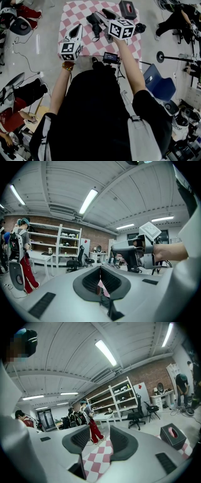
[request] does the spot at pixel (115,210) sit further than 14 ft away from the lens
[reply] no
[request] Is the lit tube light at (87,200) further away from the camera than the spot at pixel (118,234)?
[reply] no
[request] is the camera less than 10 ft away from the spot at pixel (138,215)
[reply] yes
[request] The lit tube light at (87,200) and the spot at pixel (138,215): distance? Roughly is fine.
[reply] 8 ft
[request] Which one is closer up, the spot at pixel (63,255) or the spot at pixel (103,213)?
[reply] the spot at pixel (63,255)
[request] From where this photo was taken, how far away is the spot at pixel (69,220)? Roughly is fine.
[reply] 8 ft
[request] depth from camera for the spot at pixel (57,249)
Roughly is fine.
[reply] 6 ft
